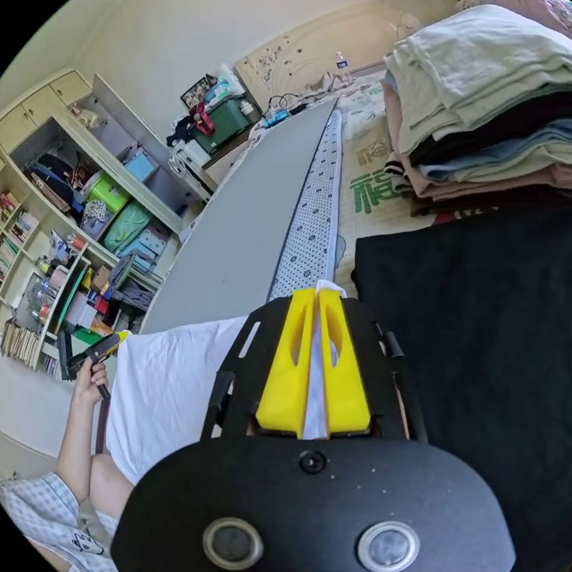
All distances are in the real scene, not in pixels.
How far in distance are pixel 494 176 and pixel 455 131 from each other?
0.381 feet

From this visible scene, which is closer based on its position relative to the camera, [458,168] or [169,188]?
[458,168]

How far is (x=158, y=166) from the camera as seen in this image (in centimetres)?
352.1

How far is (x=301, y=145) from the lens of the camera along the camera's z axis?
3.324 ft

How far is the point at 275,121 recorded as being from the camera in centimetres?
199.1

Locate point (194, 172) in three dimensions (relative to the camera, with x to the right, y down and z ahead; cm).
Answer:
(-134.7, -161.7, 282.4)

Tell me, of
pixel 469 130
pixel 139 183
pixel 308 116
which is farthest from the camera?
pixel 139 183

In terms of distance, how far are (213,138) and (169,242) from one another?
1.89m

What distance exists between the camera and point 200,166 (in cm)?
277.1

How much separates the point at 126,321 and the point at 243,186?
3.61 metres

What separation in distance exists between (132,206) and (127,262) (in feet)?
4.74

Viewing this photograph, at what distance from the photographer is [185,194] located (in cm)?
406.9

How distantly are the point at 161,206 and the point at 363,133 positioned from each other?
363.1 centimetres

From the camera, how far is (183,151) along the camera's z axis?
2578 mm

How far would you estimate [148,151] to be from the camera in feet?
10.62

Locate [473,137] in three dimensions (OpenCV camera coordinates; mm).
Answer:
(318, -277, 245)

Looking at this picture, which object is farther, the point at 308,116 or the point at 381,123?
the point at 308,116

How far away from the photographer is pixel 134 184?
9.607ft

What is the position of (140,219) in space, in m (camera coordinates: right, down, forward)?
(-2.401, -1.091, 3.147)

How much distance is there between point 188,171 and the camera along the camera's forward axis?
281.7 cm

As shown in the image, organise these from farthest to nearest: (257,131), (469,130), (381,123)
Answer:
(257,131)
(381,123)
(469,130)

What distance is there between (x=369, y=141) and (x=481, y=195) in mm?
534

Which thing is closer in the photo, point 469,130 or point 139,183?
point 469,130
